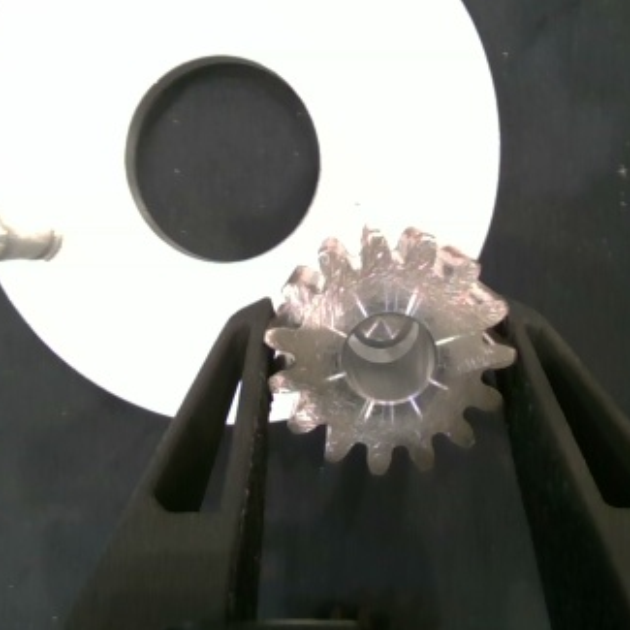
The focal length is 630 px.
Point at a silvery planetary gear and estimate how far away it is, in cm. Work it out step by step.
Location: (384, 318)
Edges: (280, 309), (498, 394)
Size in the image = sqrt((498 - 280)^2 + (394 - 309)^2) = 234 px
Physical size ≈ 3.9 cm
Depth = focal length * physical size / size in the image = 630 * 3.9 / 234 = 10.5 cm
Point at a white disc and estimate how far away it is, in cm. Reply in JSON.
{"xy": [126, 305], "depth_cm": 16.9}
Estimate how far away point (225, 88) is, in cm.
16.3
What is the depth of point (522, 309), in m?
0.11
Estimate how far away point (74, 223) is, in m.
0.17
